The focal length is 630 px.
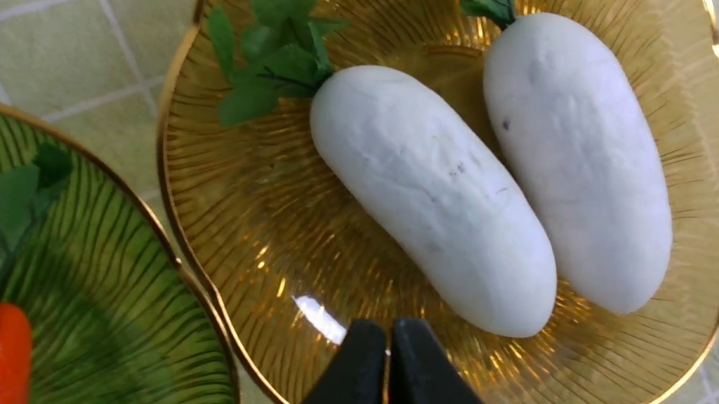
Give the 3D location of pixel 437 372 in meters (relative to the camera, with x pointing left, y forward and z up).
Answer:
(-0.012, 0.093, -0.025)

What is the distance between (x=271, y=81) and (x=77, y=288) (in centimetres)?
10.5

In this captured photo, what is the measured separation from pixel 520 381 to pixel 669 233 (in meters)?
0.09

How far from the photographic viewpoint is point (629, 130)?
243 millimetres

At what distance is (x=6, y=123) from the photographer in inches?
8.00

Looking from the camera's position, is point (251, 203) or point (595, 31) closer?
point (251, 203)

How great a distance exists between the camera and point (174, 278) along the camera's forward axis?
21.8 centimetres

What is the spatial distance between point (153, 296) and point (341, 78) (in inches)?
4.01

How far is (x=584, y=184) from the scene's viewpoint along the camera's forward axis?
0.800 feet

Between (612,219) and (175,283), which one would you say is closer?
(175,283)

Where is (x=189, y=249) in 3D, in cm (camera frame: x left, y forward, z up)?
(5.7, 21.6, -1.6)

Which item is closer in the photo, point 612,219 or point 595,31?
point 612,219

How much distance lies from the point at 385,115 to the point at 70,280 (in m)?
0.13

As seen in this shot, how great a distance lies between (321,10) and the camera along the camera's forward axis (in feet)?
0.81

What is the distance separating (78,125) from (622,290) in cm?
22.5

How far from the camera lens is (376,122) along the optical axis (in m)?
0.22

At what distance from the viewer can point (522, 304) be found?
241 mm

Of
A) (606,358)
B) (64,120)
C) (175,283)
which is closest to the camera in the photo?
(175,283)

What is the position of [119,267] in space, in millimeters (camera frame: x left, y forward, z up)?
(85, 228, -23)

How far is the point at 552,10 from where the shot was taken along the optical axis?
0.29 m

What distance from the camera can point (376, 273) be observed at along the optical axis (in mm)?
269

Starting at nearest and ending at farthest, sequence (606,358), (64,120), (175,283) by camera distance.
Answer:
(175,283), (64,120), (606,358)

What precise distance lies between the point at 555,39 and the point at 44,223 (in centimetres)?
19.8
